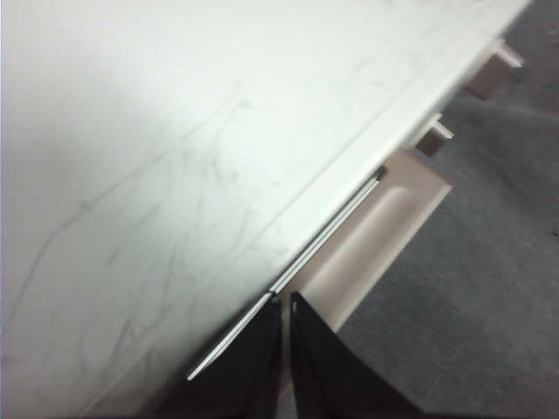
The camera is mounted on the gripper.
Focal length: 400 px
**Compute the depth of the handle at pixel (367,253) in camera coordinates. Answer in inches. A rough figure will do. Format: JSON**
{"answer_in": 6}

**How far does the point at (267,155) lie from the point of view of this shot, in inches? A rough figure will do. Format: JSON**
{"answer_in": 6}

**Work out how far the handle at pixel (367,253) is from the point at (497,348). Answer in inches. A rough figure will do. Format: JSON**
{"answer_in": 10}

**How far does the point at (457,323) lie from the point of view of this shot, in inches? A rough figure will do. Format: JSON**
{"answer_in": 13}

